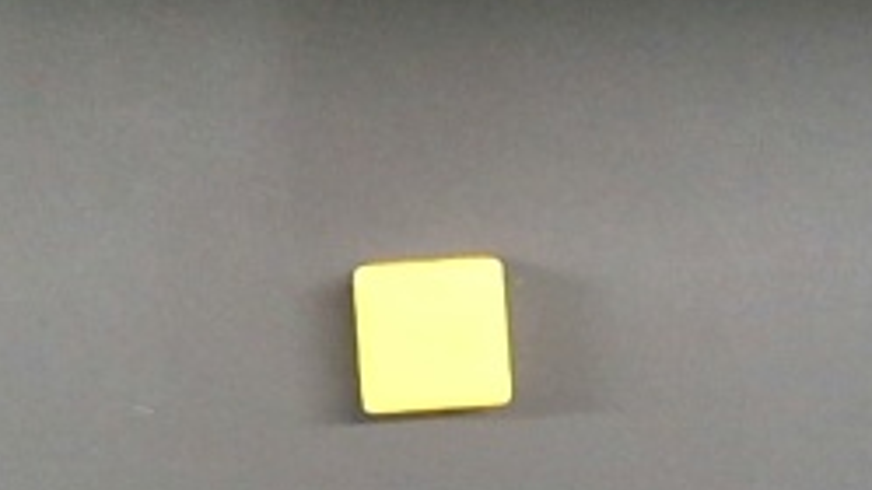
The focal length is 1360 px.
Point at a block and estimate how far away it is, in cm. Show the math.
Pixel: (428, 316)
Endpoints: (428, 262), (438, 412)
Apparent span = sqrt((438 - 428)^2 + (412 - 262)^2) = 150 px
Real span: about 5.1 cm
Depth = focal length * real span / apparent span = 1360 * 5.1 / 150 = 46.2 cm
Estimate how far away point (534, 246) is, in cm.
50.5
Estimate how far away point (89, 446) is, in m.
0.513
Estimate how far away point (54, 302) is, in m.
0.509
